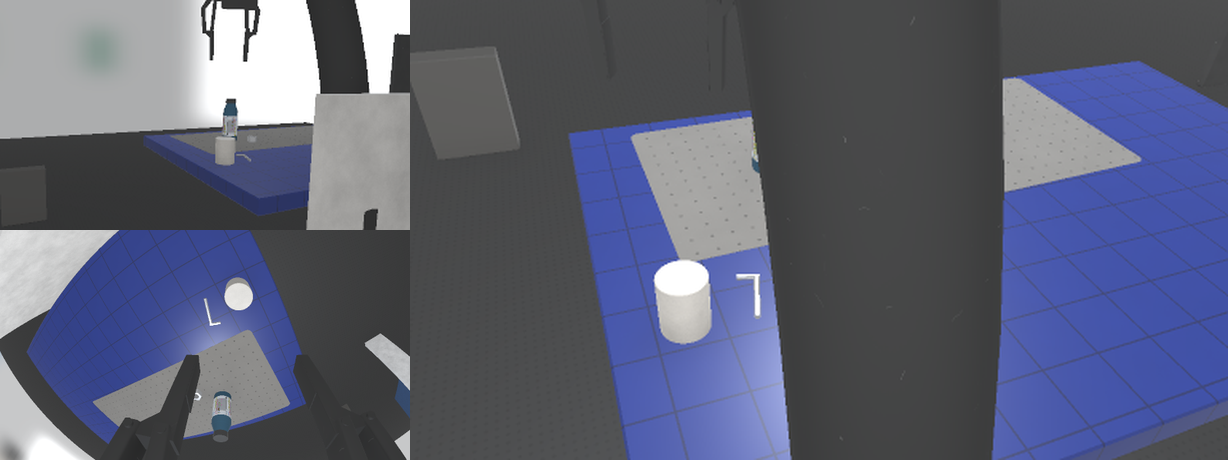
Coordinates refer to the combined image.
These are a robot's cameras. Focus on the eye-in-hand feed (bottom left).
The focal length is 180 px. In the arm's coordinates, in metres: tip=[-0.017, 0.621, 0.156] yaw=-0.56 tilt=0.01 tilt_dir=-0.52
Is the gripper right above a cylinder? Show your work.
Cylinder: pixel (238, 294)
Going straight down, the gripper lands at: (239, 297)
Error right in the image ≈ 0.000 m
Error up in the image ≈ 0.004 m
Image right, in the arm's axes = (cos(yaw), sin(yaw)) = (cos(-0.56), sin(-0.56)) = (0.847, -0.531)
Image up, in the arm's axes = (-sin(yaw), cos(yaw)) = (0.531, 0.847)
Move = error right · image right + error up · image up = 0.000 · (0.847, -0.531) + 0.004 · (0.531, 0.847) = (0.002, 0.003) m
Target = tip + move = (-0.017, 0.621) + (0.002, 0.003) = (-0.015, 0.624) m
Length of the move = √(0.002² + 0.003²) = 0.004 m
Lined up (within 0.02 m)? 0.004 < 0.02, so yes
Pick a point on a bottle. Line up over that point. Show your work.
Bottle: pixel (221, 416)
Going straight down, the gripper lands at: (239, 297)
Error right in the image ≈ -0.031 m
Error up in the image ≈ -0.240 m
Image right, in the arm's axes = (cos(yaw), sin(yaw)) = (cos(-0.56), sin(-0.56)) = (0.847, -0.531)
Image up, in the arm's axes = (-sin(yaw), cos(yaw)) = (0.531, 0.847)
Move = error right · image right + error up · image up = -0.031 · (0.847, -0.531) + (-0.240) · (0.531, 0.847) = (-0.154, -0.187) m
Target = tip + move = (-0.017, 0.621) + (-0.154, -0.187) = (-0.171, 0.434) m
Length of the move = √((-0.154)² + (-0.187)²) = 0.242 m
Lined up before moving (within 0.02 m)? 0.242 ≥ 0.02, so no
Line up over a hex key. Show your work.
Hex key: pixel (209, 314)
Going straight down, the gripper lands at: (239, 297)
Error right in the image ≈ -0.052 m
Error up in the image ≈ -0.045 m
Image right, in the arm's axes = (cos(yaw), sin(yaw)) = (cos(-0.56), sin(-0.56)) = (0.847, -0.531)
Image up, in the arm's axes = (-sin(yaw), cos(yaw)) = (0.531, 0.847)
Move = error right · image right + error up · image up = -0.052 · (0.847, -0.531) + (-0.045) · (0.531, 0.847) = (-0.068, -0.011) m
Target = tip + move = (-0.017, 0.621) + (-0.068, -0.011) = (-0.085, 0.610) m
Length of the move = √((-0.068)² + (-0.011)²) = 0.069 m
Lined up before moving (within 0.02 m)? 0.069 ≥ 0.02, so no
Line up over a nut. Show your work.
Nut: pixel (199, 394)
Going straight down, the gripper lands at: (239, 297)
Error right in the image ≈ -0.087 m
Error up in the image ≈ -0.242 m
Image right, in the arm's axes = (cos(yaw), sin(yaw)) = (cos(-0.56), sin(-0.56)) = (0.847, -0.531)
Image up, in the arm's axes = (-sin(yaw), cos(yaw)) = (0.531, 0.847)
Move = error right · image right + error up · image up = -0.087 · (0.847, -0.531) + (-0.242) · (0.531, 0.847) = (-0.202, -0.159) m
Target = tip + move = (-0.017, 0.621) + (-0.202, -0.159) = (-0.219, 0.462) m
Length of the move = √((-0.202)² + (-0.159)²) = 0.257 m
Lined up before moving (within 0.02 m)? 0.257 ≥ 0.02, so no
